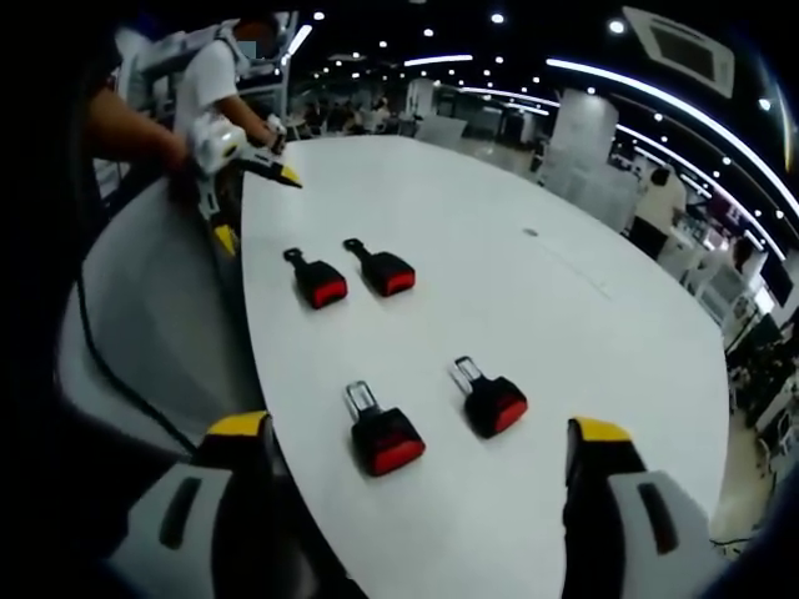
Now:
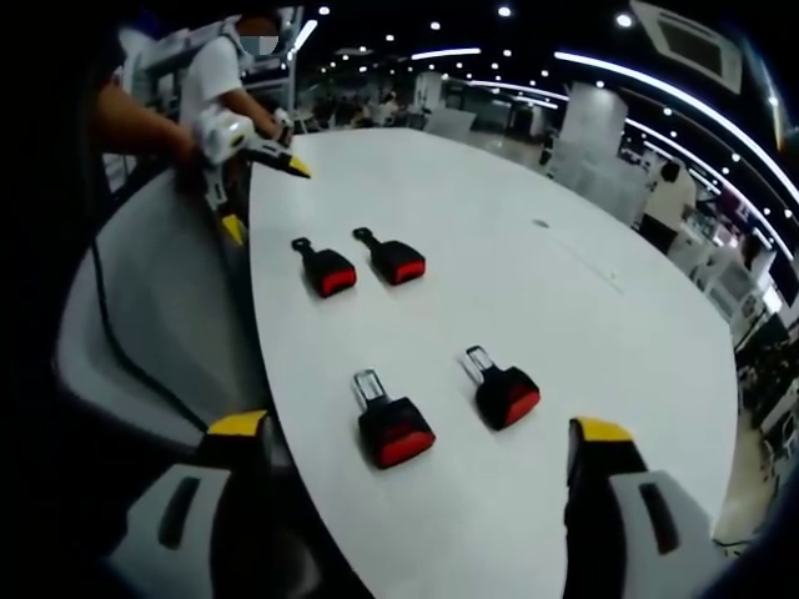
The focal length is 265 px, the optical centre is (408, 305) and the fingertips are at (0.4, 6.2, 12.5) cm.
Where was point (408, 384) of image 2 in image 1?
[399, 395]
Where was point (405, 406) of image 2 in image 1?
[396, 416]
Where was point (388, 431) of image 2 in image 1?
[380, 440]
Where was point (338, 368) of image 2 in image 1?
[331, 379]
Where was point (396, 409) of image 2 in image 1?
[387, 419]
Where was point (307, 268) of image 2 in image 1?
[299, 280]
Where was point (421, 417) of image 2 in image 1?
[411, 426]
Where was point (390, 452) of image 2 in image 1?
[382, 460]
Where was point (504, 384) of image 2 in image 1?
[493, 394]
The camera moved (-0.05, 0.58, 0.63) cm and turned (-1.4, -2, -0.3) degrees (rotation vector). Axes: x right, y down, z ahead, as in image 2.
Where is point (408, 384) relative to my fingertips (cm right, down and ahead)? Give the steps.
In image 1: (399, 395)
Lens distortion: small
Without the rotation = (399, 395) rotated by (1.4, 2, 0.3) degrees = (408, 388)
Shift in y = 388 - 384 = 4 px, too small to triangulate
Depth ≈ 23.8 cm
Right of the camera ≈ 0.0 cm
Down from the camera ≈ 7.4 cm
From the fingertips = (right, down, depth) - fingertips = (0.0, 7.4, 23.8) - (0.4, 6.2, 12.5) = (-0.4, 1.2, 11.3) cm
Is that point where the fingertips would close? no
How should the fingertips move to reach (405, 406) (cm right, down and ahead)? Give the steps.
In image 1: (396, 416)
Lens distortion: small
Without the rotation = (396, 416) rotated by (1.4, 2, 0.3) degrees = (405, 408)
Shift in y = 408 - 406 = 2 px, too small to triangulate
Depth ≈ 19.8 cm
Right of the camera ≈ -0.3 cm
Down from the camera ≈ 7.9 cm
From the fingertips = (right, down, depth) - fingertips = (-0.3, 7.9, 19.8) - (0.4, 6.2, 12.5) = (-0.7, 1.7, 7.3) cm
Is that point where the fingertips would close? no
